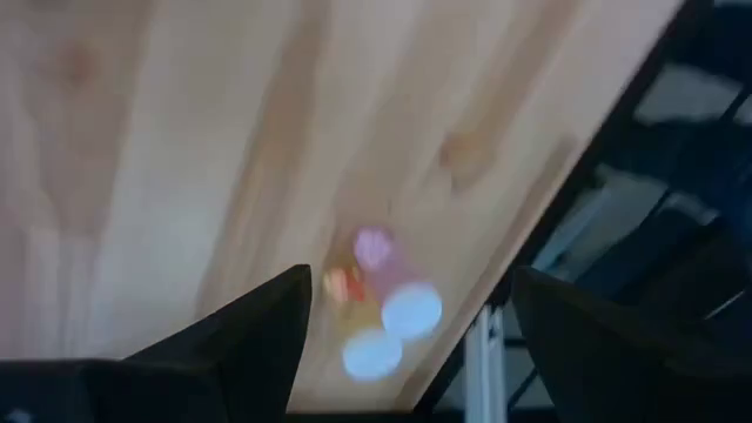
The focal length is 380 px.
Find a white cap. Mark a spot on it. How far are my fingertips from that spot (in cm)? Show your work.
Where the fingertips would meet: pixel (414, 281), depth ~ 11.0 cm
White cap: pixel (371, 351), depth ~ 16.2 cm
Forward = object depth - fingertip depth = 16.2 - 11.0 = 5.2 cm
Right of the fingertips ~ -1.3 cm
Down from the fingertips ~ 3.9 cm
Distance = sqrt(forward**2 + right**2 + down**2) = sqrt(5.2**2 + (-1.3)**2 + 3.9**2) = 6.6 cm
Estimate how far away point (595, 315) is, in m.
0.073
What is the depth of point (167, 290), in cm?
18.2
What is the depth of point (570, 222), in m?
0.257
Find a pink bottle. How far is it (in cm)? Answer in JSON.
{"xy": [408, 297], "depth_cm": 15.8}
